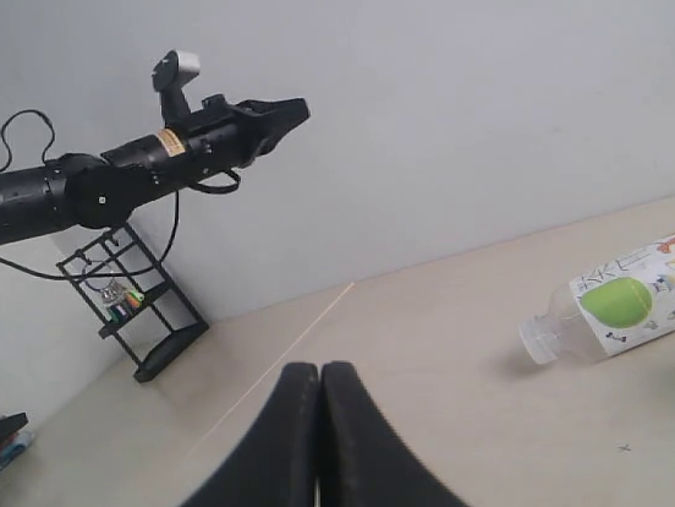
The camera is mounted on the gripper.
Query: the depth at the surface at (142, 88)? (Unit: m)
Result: Approx. 1.191 m.
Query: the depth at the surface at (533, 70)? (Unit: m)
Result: Approx. 0.728 m.
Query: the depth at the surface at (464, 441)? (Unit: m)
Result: Approx. 0.555 m.
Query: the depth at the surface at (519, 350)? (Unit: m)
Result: Approx. 0.631 m.
